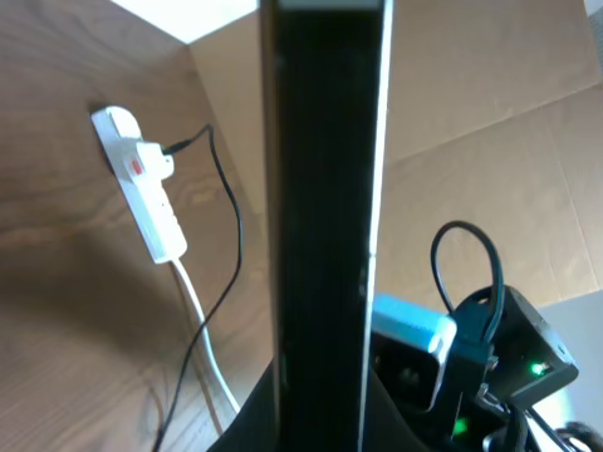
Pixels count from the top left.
What's the distance from my viewpoint to pixel <121, 226>? No need to be exact.
50 cm
Say the depth of pixel <34, 80>. No need to be exact.
45 cm
In this photo, does pixel <250, 359> lie less than 40 cm from the point the shot was taken from? True or false?
false
Which is further off, pixel <348, 102> or pixel <593, 337>?
pixel <593, 337>
How far away does pixel <248, 240> sit from the point where this was shot? No need to be exact.
87 cm
